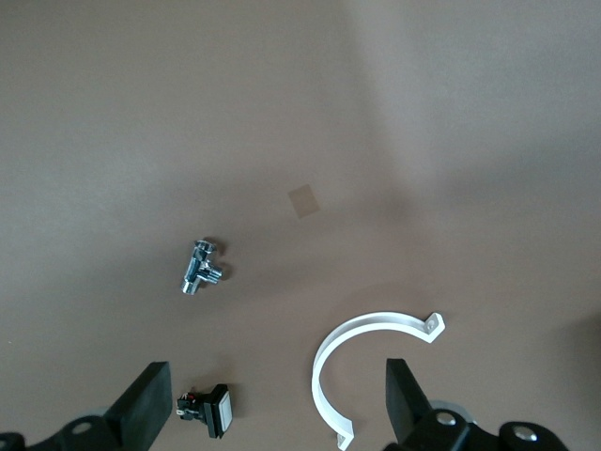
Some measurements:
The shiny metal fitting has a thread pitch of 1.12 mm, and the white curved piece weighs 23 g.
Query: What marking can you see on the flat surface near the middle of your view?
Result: A small tan four-sided patch
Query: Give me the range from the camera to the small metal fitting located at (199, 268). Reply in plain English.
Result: The depth is 38.7 cm.
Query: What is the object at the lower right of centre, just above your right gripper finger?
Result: It is a white curved piece shaped like a C or an open arc.
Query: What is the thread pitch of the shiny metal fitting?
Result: The thread pitch of the shiny metal fitting is 1.12 mm.
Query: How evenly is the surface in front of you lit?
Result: The lighting is uneven, with soft shadows and a paler patch toward the upper right.
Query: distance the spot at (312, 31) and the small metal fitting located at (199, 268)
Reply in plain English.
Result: ~25.9 cm
